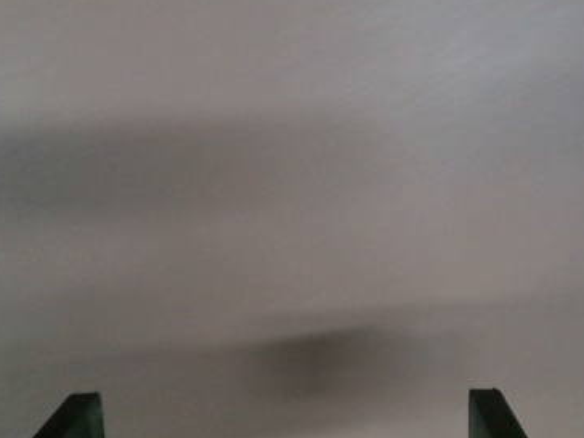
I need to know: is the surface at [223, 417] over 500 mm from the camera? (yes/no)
no
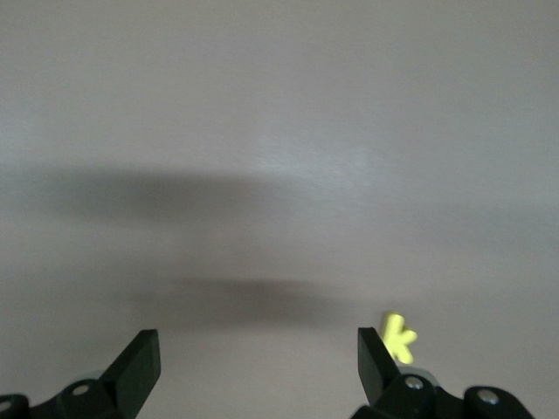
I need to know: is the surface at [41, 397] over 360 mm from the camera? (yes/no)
no
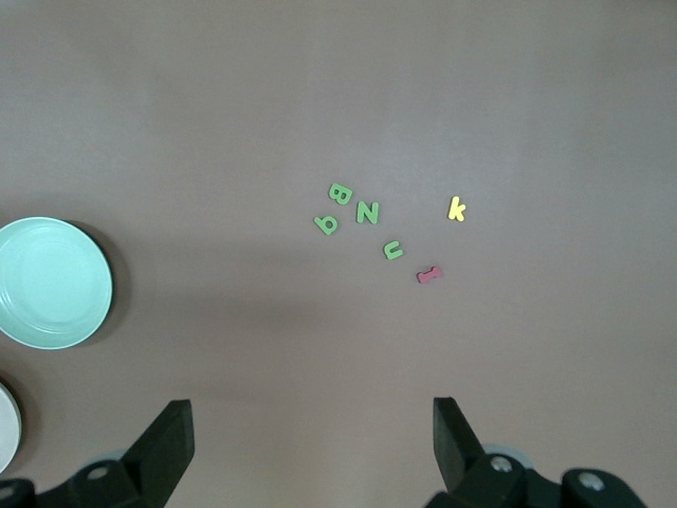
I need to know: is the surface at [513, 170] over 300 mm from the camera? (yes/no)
yes
